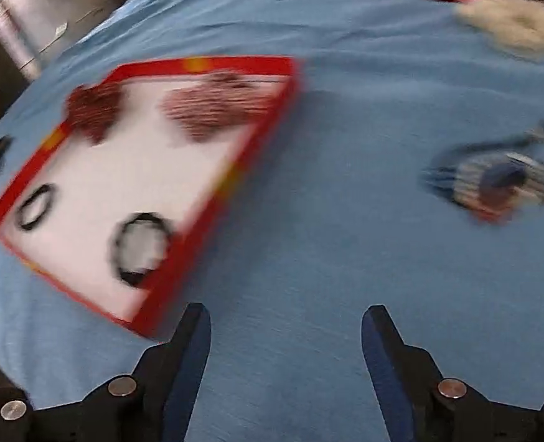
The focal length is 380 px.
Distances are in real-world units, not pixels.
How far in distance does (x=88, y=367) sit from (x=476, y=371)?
24.3cm

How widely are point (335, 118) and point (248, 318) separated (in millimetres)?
178

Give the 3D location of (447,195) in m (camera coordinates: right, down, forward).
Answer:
(0.117, -0.016, 0.236)

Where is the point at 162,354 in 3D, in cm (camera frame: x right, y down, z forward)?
(-2.8, 3.4, 9.1)

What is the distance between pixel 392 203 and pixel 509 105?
0.144 m

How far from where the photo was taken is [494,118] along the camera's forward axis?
0.259m

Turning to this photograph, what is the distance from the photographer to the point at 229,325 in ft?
0.735

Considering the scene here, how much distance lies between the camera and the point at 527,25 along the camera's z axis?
28.7 centimetres

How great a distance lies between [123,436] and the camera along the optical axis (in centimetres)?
6.5

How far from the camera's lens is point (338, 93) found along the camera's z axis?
1.059ft

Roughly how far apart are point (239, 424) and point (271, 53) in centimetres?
35.7

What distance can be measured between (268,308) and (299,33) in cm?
32.4

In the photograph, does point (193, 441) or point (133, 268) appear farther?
point (133, 268)

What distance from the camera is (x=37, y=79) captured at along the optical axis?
608 mm

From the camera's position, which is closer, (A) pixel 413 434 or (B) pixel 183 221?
(A) pixel 413 434

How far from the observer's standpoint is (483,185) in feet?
0.751

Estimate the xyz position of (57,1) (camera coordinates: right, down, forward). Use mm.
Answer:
(-620, -619, 832)

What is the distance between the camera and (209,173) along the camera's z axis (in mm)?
299

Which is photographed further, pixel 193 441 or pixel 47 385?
pixel 47 385

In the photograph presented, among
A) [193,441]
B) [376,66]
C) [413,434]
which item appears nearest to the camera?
[413,434]

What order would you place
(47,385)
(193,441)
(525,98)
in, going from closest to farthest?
(193,441), (47,385), (525,98)

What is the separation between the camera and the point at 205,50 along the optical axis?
43.8cm

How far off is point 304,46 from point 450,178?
23.4 cm
